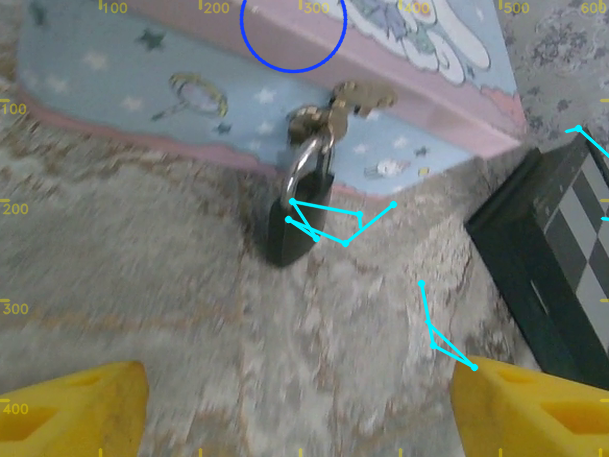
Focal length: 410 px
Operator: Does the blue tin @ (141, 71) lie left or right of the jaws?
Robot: Left.
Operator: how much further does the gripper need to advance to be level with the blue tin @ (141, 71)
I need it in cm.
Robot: 4cm.
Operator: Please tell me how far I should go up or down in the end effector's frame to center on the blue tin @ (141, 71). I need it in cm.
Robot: 6cm up.
